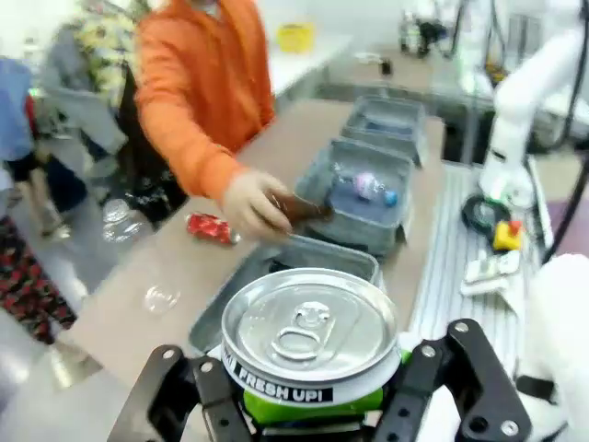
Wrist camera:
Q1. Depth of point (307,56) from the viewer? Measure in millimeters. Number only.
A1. 2137

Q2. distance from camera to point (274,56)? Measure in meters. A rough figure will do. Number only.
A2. 2.19

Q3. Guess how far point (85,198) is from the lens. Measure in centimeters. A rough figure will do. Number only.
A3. 259

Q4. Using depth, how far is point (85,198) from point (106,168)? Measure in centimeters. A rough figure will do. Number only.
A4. 103

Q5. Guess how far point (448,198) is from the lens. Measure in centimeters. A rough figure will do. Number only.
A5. 100

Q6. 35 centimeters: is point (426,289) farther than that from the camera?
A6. Yes.

